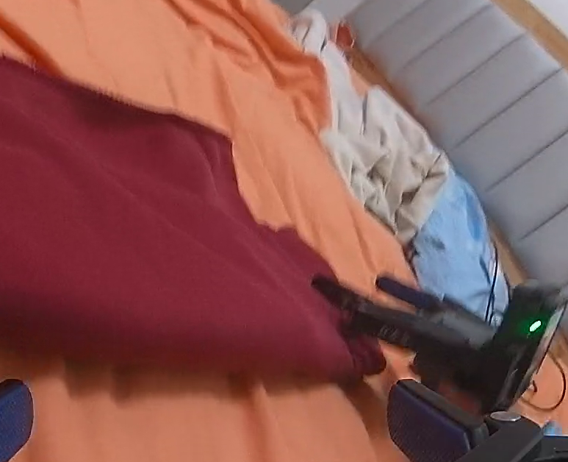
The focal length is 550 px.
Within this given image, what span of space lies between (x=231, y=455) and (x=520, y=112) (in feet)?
4.449

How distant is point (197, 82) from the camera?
25.90 inches

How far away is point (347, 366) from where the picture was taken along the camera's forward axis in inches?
14.36

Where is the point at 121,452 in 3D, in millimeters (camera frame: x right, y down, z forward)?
(-57, 79, 180)

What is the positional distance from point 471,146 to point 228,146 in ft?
3.390

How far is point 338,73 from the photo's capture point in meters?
1.193

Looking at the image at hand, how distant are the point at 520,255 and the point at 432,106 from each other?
19.39 inches

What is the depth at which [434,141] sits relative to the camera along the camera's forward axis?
145.5cm

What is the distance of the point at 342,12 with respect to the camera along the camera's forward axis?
2147 mm

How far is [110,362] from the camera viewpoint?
0.203 m

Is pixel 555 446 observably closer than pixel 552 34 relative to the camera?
Yes

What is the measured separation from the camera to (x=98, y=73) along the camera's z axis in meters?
0.452

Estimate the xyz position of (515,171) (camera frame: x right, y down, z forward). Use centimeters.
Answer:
(59.3, -15.2, 131.2)

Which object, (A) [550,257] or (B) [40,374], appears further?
(A) [550,257]

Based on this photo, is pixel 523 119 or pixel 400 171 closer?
pixel 400 171

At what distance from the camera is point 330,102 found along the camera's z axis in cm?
98.2

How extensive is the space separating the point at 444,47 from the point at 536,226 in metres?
0.607

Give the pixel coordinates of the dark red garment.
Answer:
(28, 215)
